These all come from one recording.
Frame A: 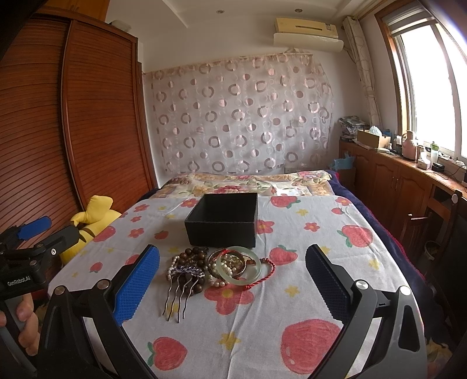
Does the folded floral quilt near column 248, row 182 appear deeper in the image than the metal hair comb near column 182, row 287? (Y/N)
Y
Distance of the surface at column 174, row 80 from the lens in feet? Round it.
Roughly 6 feet
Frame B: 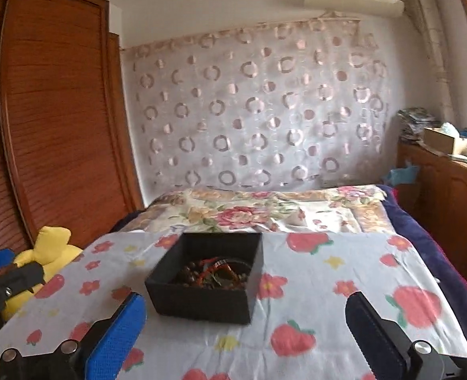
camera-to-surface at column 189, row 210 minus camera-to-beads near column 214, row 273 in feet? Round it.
Roughly 3 feet
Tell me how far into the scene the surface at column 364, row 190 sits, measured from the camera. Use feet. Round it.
Roughly 4 feet
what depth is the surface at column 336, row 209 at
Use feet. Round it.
Roughly 4 feet
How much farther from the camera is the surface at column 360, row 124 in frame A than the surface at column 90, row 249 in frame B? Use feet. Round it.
4 feet
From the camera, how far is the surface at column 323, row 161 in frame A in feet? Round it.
Roughly 7 feet
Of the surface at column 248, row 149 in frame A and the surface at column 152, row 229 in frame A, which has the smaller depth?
The surface at column 152, row 229 in frame A
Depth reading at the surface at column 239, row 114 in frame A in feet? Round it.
Roughly 6 feet
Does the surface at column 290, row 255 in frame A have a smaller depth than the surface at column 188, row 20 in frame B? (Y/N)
Y
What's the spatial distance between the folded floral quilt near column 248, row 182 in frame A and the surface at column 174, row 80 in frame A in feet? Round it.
Roughly 5 feet
